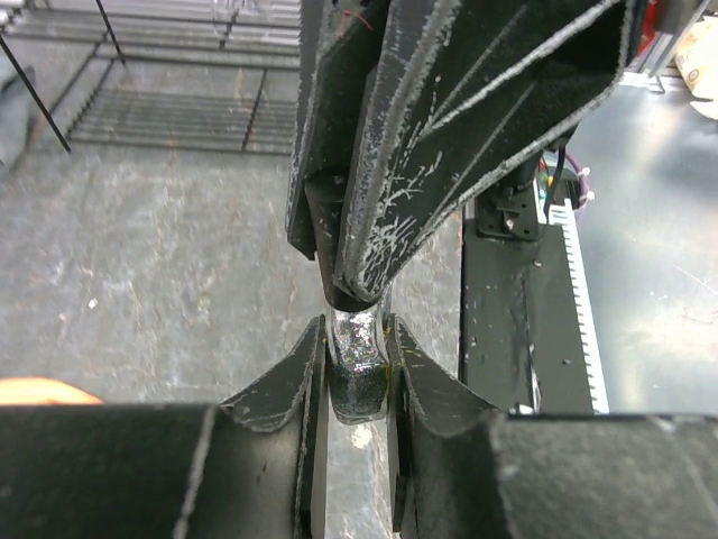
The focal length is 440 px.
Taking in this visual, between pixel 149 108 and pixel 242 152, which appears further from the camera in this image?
pixel 149 108

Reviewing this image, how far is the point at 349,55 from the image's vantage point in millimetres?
88

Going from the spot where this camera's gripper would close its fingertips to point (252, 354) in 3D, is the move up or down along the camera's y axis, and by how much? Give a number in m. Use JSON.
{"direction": "down", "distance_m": 0.057}

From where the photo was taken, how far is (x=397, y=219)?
0.312ft

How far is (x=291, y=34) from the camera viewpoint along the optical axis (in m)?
0.704

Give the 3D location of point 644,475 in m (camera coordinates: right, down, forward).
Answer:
(0.021, 0.015, 0.032)

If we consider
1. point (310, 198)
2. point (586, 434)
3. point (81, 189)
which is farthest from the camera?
point (81, 189)

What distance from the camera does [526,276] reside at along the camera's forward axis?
462 millimetres

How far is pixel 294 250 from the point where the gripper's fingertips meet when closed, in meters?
0.326

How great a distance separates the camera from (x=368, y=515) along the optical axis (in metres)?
0.330

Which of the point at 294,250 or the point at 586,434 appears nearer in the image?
the point at 586,434

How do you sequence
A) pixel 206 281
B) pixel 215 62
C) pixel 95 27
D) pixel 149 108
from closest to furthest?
1. pixel 206 281
2. pixel 149 108
3. pixel 215 62
4. pixel 95 27

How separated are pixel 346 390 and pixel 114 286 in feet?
1.292

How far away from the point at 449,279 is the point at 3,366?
0.415 meters

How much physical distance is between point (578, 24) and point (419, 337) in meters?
0.080

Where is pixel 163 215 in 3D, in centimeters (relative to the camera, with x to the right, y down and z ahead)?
(-22.3, -6.1, 48.2)

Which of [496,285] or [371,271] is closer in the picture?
[371,271]

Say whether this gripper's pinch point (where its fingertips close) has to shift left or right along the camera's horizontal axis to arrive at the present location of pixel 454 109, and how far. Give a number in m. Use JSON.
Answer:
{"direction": "right", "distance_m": 0.019}

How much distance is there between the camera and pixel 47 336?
0.395 meters

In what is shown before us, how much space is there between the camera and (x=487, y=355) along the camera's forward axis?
409 mm

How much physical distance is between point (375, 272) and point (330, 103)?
0.038 meters

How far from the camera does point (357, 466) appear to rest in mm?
349

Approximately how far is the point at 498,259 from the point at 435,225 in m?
0.386

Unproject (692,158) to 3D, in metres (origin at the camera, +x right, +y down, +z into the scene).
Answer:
(0.444, -0.151, 0.589)

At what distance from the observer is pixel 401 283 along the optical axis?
1.478 ft

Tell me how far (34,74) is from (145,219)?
0.327 m

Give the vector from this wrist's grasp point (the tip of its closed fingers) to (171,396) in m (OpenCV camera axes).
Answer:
(-0.163, 0.088, 0.221)
